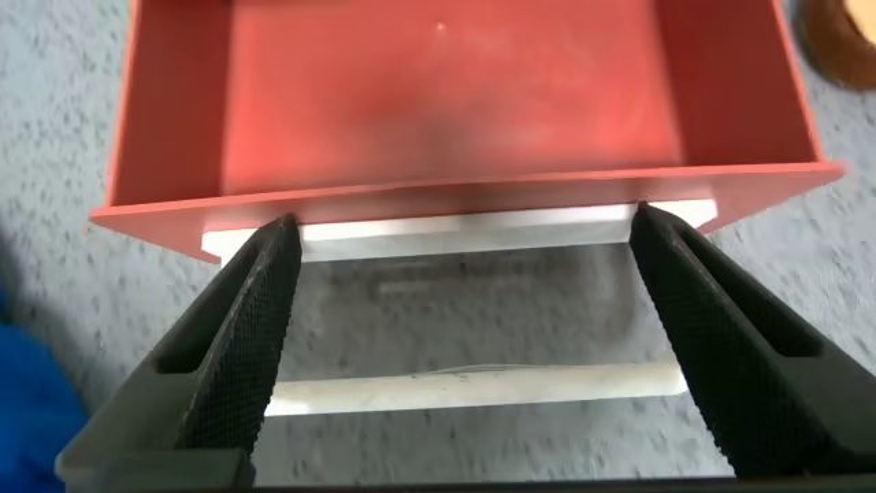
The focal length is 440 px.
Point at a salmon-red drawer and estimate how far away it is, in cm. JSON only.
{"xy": [330, 110], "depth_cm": 17.4}
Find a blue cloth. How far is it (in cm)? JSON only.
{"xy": [44, 418], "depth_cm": 14.3}
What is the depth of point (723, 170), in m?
0.10
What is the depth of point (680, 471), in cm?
15.7
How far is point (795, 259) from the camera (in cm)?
17.3
